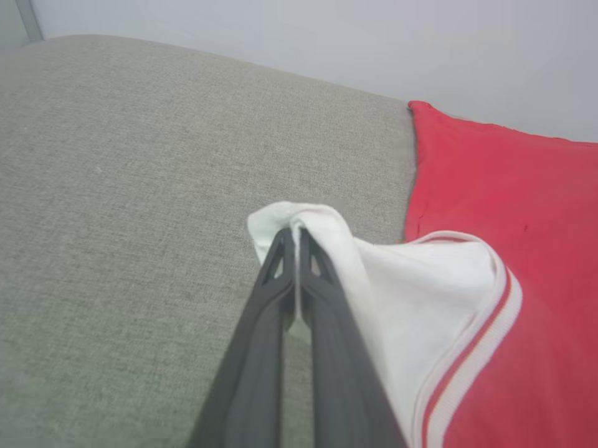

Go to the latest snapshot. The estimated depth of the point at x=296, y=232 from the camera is ten centimetres.
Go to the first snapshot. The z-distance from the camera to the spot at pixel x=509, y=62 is forty-eight centimetres.
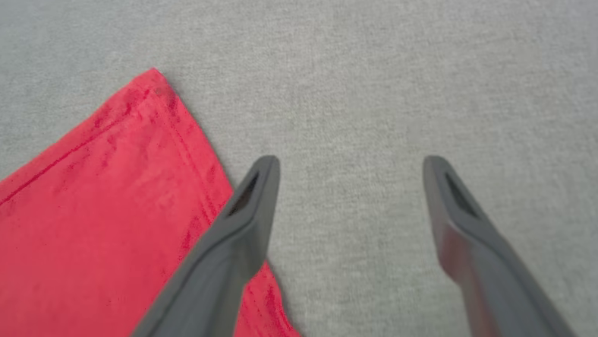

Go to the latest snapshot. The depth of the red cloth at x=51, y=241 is twenty-three centimetres.
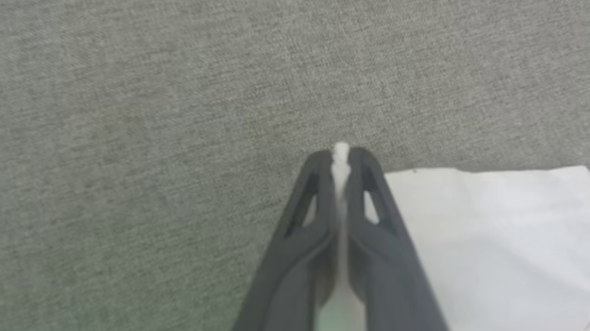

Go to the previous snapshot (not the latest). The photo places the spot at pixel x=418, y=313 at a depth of seventeen centimetres.
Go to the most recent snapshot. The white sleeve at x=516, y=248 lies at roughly sixteen centimetres from the camera.
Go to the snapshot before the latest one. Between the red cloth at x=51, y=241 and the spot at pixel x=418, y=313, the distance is twenty-one centimetres.
